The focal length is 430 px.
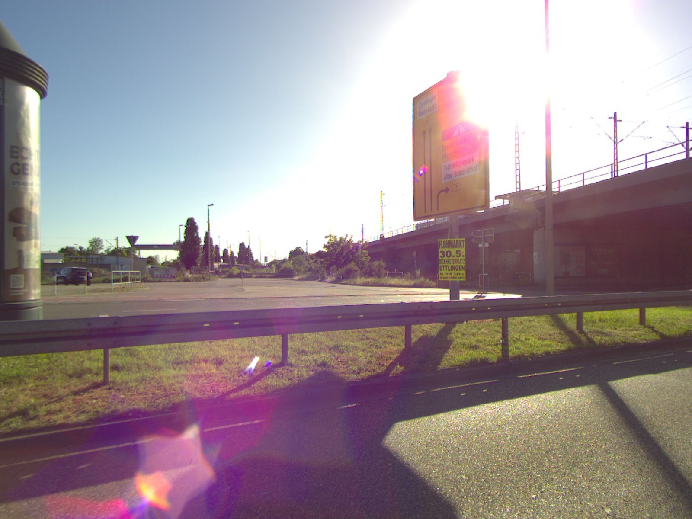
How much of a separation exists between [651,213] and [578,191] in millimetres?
8593

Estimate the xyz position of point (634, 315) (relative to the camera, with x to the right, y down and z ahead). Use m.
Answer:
(6.40, 1.19, 9.52)

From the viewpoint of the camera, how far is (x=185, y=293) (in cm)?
1848

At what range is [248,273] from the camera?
78.4 metres

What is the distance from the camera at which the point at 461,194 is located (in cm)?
910

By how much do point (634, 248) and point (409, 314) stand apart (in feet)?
139

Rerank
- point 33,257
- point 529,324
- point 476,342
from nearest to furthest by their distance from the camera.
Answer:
point 476,342
point 33,257
point 529,324

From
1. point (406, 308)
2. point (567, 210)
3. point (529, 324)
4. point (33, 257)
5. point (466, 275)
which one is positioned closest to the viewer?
point (406, 308)

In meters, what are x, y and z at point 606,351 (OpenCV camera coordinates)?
(4.11, 1.39, 6.74)

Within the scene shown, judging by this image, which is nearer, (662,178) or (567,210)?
(662,178)

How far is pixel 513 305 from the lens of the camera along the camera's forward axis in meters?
6.94

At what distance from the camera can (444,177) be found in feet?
31.4

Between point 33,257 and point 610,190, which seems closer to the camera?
point 33,257

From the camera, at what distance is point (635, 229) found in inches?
1563

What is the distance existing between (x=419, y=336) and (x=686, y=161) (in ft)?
75.7

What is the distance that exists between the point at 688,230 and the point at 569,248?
598 inches

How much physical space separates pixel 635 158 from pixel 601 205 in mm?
6259

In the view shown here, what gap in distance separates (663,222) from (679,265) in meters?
4.28

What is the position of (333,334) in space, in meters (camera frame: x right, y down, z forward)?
(-0.20, 1.11, 6.59)

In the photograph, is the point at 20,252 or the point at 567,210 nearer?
the point at 20,252

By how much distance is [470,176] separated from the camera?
8.87 meters

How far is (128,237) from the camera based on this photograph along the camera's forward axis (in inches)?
1081

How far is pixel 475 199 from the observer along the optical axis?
8844 millimetres
